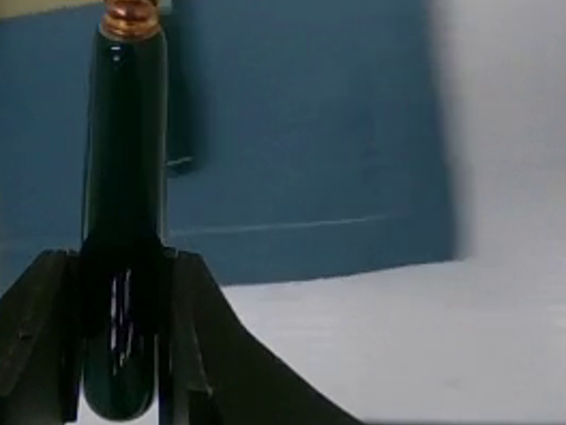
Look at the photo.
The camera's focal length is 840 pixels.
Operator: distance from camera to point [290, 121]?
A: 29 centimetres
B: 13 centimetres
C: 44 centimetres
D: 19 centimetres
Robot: A
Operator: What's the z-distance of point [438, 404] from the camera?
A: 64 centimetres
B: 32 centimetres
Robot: B
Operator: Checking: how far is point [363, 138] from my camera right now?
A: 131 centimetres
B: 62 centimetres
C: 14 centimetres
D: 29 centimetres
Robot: D
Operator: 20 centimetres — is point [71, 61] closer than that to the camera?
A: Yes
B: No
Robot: B
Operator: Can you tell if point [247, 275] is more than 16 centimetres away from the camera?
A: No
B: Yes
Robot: B
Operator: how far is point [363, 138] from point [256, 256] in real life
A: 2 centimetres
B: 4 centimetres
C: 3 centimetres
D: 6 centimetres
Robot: D
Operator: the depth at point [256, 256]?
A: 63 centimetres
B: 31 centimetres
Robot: B
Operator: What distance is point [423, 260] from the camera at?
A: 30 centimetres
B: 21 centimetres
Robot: A
